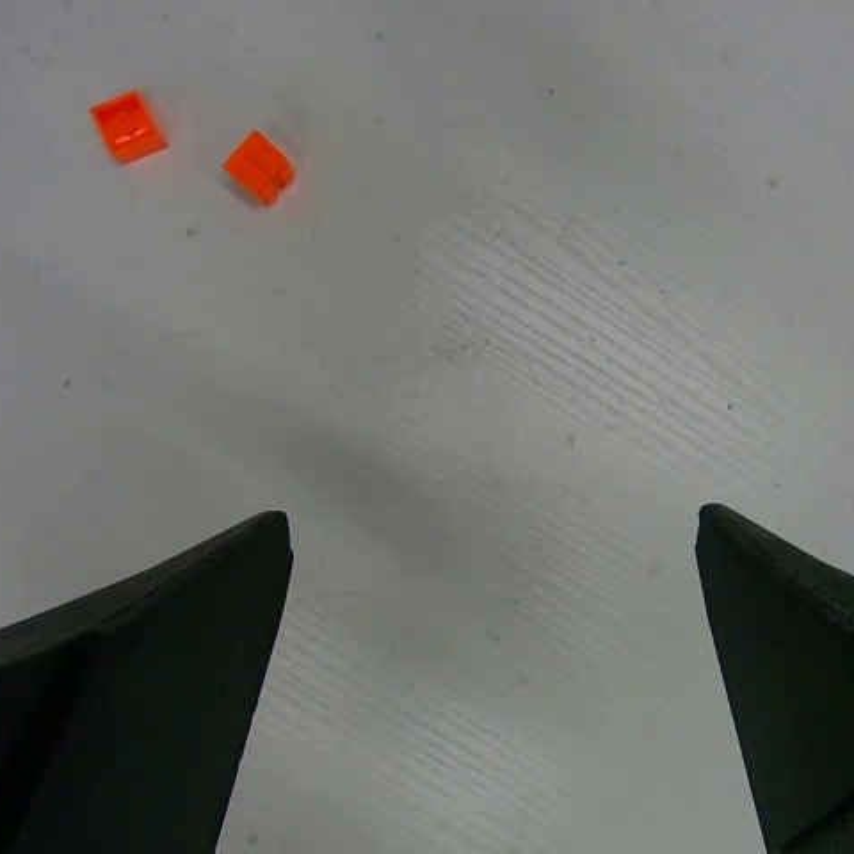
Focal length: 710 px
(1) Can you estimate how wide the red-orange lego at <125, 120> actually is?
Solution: I'd say 17 mm.
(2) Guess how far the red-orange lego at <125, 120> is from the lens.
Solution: The camera is 220 mm from the red-orange lego at <125, 120>.
